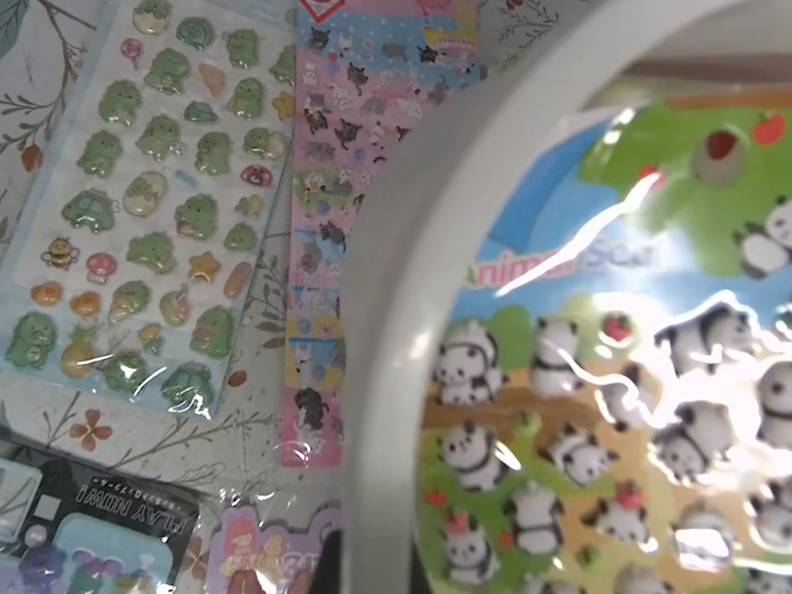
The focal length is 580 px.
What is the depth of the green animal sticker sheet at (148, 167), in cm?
24.0
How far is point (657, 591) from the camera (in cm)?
12.8
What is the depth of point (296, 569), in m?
0.229
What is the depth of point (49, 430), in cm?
22.0
